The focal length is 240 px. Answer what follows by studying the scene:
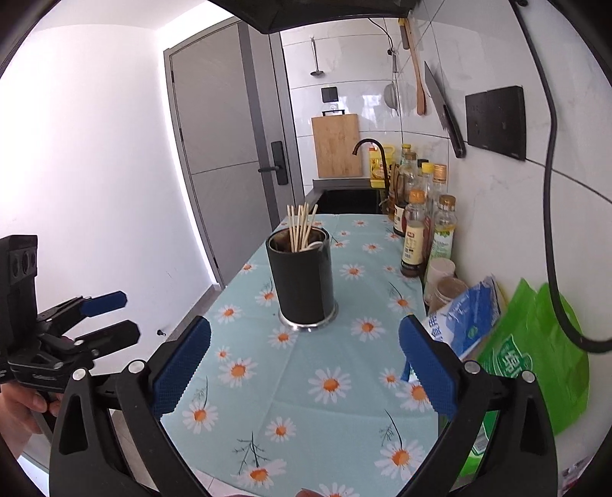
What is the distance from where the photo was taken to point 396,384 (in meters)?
0.290

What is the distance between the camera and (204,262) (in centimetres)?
192.4

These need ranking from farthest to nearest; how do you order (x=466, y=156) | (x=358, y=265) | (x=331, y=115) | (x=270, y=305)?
1. (x=331, y=115)
2. (x=358, y=265)
3. (x=270, y=305)
4. (x=466, y=156)

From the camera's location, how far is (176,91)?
1.210m

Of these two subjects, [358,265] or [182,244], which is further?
[182,244]

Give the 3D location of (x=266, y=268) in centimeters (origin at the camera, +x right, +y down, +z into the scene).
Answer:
(-10.0, 3.8, 62.7)

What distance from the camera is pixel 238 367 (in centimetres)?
35.5

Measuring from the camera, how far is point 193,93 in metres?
1.208

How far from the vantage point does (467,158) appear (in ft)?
1.048

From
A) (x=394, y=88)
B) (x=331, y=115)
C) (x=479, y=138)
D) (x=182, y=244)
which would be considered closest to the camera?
(x=479, y=138)

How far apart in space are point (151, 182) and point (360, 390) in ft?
5.536

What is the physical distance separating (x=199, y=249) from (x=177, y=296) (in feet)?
1.474

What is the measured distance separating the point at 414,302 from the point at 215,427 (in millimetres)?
424

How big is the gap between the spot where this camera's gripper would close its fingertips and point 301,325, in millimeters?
305

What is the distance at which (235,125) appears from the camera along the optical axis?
4.247ft

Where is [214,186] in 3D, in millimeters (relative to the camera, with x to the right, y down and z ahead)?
(-642, -485, 1560)

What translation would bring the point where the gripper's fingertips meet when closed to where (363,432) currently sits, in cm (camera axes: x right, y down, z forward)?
(7.8, 19.5, 10.4)

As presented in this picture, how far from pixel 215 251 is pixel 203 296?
42.1 cm

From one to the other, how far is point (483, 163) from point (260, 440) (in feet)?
1.691

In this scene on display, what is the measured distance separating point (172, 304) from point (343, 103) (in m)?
1.784

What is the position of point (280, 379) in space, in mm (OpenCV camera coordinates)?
(-36, 196, 328)

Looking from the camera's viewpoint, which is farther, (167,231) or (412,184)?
(167,231)

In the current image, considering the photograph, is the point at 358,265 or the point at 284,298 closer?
the point at 284,298

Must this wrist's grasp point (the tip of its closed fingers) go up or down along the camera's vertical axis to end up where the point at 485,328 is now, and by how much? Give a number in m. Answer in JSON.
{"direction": "down", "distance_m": 0.047}

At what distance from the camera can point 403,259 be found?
1.651 ft

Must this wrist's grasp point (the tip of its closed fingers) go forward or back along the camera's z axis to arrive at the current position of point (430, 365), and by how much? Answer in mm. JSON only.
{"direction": "back", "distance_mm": 56}

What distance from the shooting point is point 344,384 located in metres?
0.307
